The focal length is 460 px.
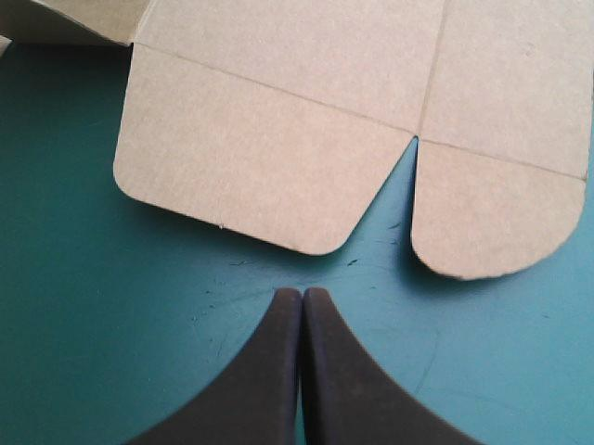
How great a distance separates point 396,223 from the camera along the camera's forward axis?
0.829ft

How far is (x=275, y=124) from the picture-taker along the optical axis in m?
0.27

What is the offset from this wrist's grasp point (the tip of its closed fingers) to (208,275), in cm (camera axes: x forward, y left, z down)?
(12.1, 4.8, 0.8)

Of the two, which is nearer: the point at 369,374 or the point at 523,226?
the point at 369,374

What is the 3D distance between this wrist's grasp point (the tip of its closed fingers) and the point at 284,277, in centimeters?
12.1

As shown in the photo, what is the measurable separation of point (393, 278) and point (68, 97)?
0.731 feet

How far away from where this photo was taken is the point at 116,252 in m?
0.25

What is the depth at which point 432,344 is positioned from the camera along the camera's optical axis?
229mm

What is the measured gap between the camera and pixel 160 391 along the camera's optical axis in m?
0.22

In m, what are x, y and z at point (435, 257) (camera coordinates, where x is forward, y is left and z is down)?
(0.238, -0.072, 0.029)

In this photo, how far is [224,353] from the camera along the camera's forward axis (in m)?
0.23

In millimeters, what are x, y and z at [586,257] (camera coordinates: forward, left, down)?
(245, -154, 30)

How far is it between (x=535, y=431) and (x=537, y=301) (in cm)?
6.1

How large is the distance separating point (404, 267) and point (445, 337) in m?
0.04

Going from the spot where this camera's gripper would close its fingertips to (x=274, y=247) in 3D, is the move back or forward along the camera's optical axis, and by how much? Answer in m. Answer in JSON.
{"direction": "forward", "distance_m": 0.127}

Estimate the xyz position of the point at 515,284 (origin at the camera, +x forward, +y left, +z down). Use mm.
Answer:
(240, -114, 43)

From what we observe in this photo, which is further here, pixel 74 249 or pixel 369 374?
pixel 74 249

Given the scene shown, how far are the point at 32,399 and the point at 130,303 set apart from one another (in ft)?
0.20

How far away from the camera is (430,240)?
0.24m

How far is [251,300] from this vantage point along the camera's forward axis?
0.24 m

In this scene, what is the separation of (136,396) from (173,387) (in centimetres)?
1.7

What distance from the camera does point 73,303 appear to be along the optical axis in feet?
0.78

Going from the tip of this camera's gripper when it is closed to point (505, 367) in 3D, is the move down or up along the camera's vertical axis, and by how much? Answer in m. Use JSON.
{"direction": "down", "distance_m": 0.049}

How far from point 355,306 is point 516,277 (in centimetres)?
8.6
